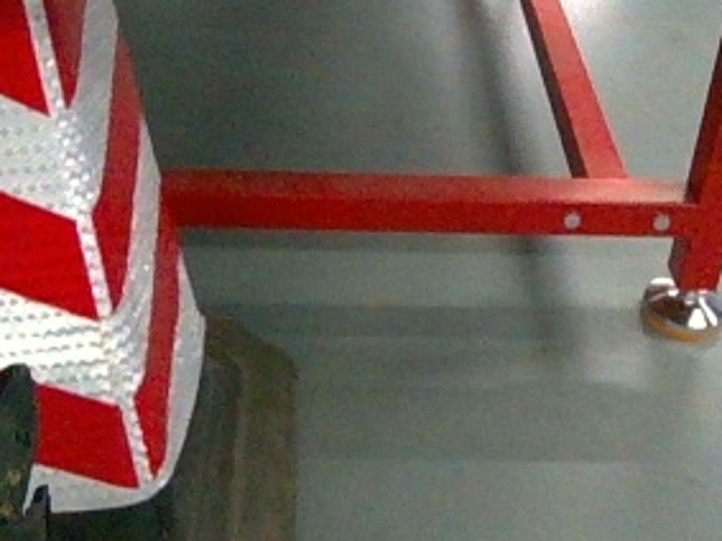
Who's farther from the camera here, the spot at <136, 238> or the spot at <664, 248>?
The spot at <664, 248>.
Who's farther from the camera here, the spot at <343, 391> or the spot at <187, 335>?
The spot at <343, 391>.
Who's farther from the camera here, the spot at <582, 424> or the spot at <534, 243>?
The spot at <534, 243>.
